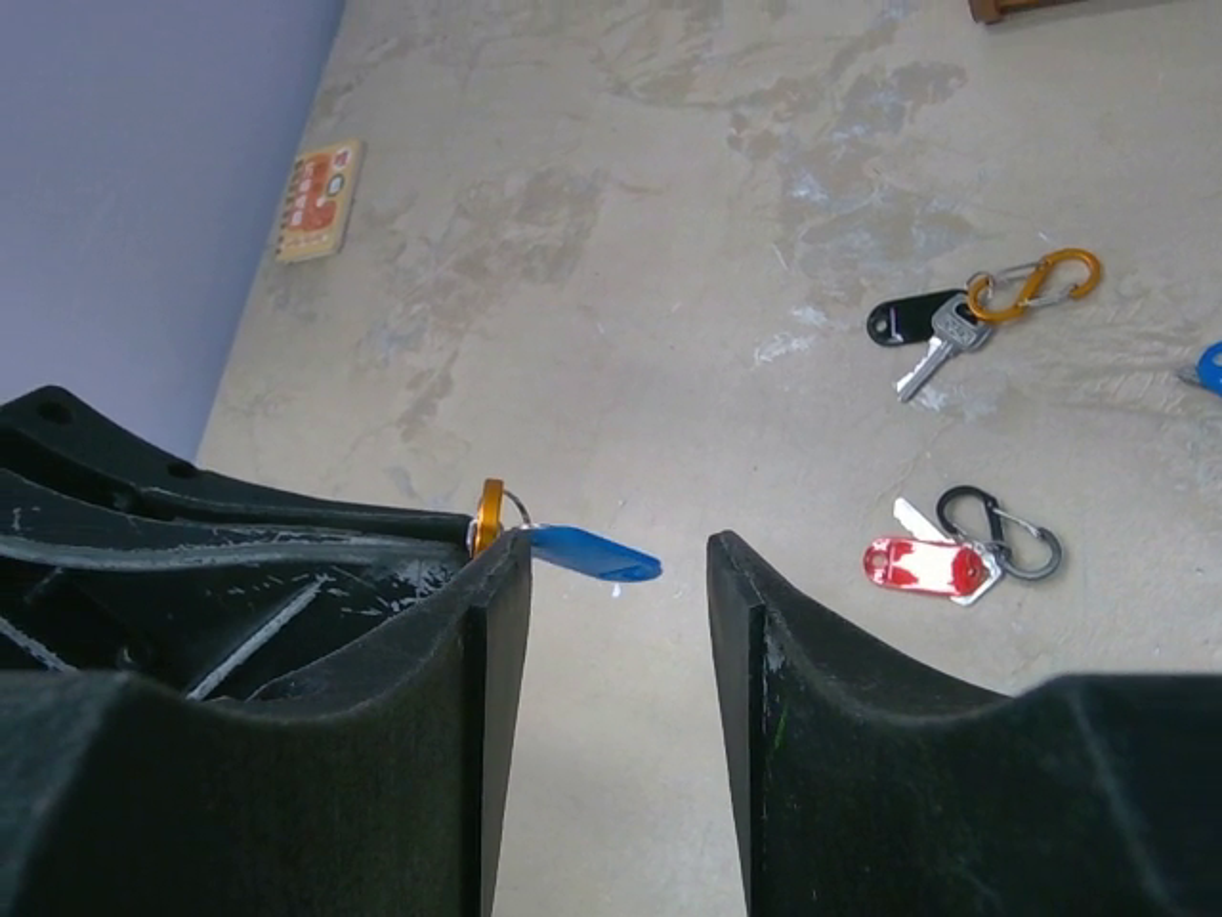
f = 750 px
- With 12 o'clock as straight ahead, which is closer to the direction of the orange clip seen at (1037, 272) for a viewer in front of the camera looking back at it: 9 o'clock or 3 o'clock?
- 9 o'clock
- For someone standing in front of the camera and facing it, is the orange clip to their left or right?
- left
- To approach the red-tagged key seen at (936, 568), should a gripper at the image's centre head right or left in the picture?
- right
- If this photo were cut into a left photo and a right photo, which one, left or right, would the black-tagged key seen at (898, 323) mostly be missing from?
- left
